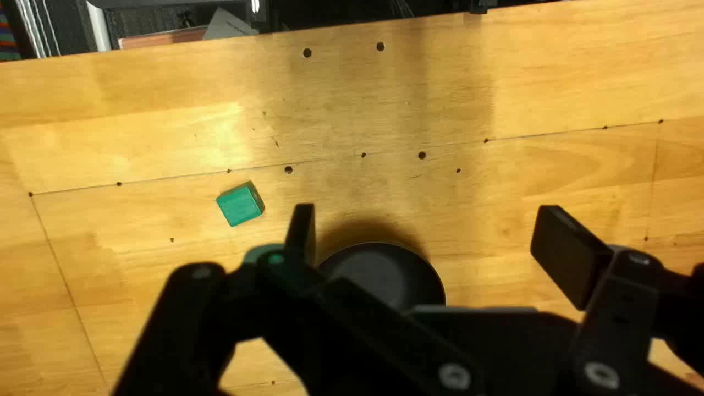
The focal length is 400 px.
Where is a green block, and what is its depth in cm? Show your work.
Pixel: (240, 204)
Edges: (223, 213), (259, 195)
Span in the image = √((259 - 223)² + (213 - 195)²) = 40 px
Actual span ≈ 4.7 cm
Depth = focal length · actual span / span in the image = 400 · 4.7 / 40 = 47.0 cm
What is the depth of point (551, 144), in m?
0.49
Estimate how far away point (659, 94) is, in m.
0.48
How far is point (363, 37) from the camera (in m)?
0.45
